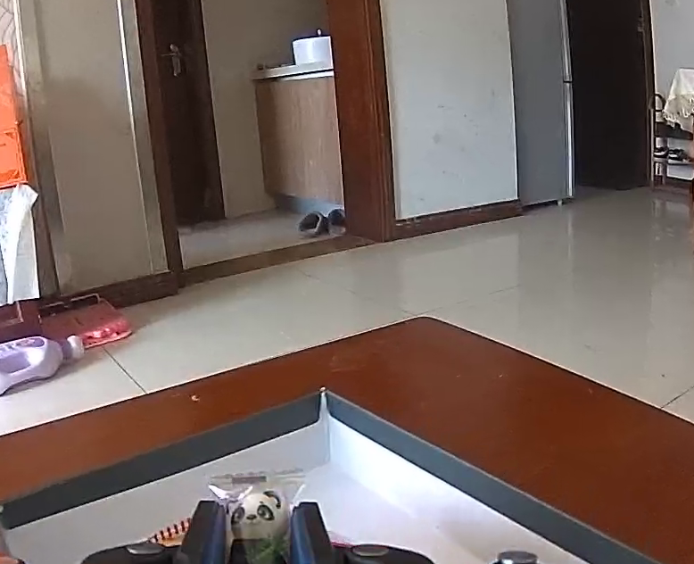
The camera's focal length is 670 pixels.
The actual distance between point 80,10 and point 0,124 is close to seventy-three centimetres.
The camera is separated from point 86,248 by two hundred thirty-one centimetres.
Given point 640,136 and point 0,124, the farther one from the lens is point 640,136.
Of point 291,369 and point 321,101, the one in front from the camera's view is point 291,369.
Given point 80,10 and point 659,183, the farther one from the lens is point 659,183.
